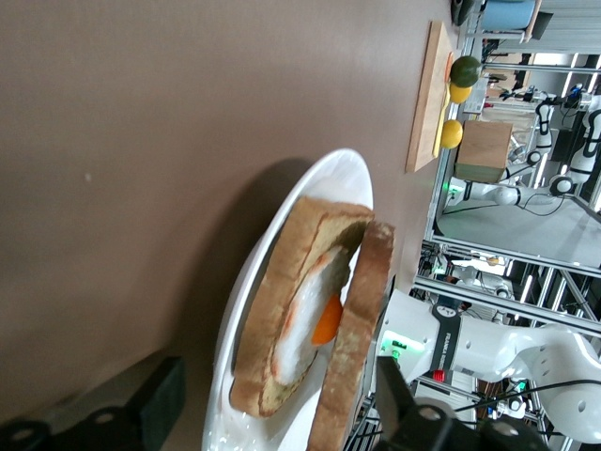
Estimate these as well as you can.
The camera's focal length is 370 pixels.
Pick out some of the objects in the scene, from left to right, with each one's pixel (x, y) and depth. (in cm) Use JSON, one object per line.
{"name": "fried egg", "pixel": [294, 352], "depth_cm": 20.6}
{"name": "bread slice", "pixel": [313, 226], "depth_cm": 17.6}
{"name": "bread slice", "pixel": [330, 429], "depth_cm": 20.4}
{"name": "white plate", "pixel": [341, 175], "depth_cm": 22.3}
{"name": "wooden cutting board", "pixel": [432, 89], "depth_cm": 61.5}
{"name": "yellow lemon", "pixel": [452, 135], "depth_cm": 95.2}
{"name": "yellow lemon", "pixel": [458, 95], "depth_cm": 85.7}
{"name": "green avocado", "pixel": [465, 71], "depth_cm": 77.8}
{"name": "cardboard box", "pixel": [484, 148], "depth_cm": 259.2}

